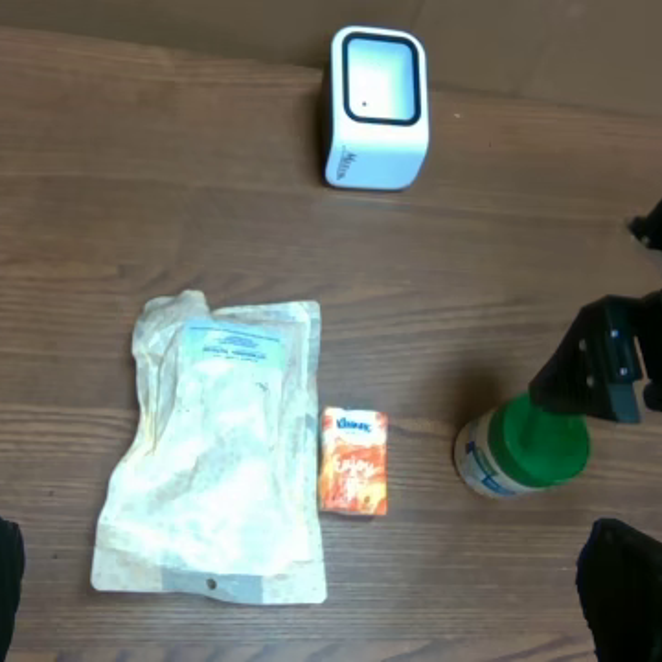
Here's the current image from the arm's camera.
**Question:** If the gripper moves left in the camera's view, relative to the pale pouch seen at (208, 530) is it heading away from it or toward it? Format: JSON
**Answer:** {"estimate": "toward it"}

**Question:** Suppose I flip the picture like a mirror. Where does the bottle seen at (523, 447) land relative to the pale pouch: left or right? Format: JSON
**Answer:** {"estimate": "left"}

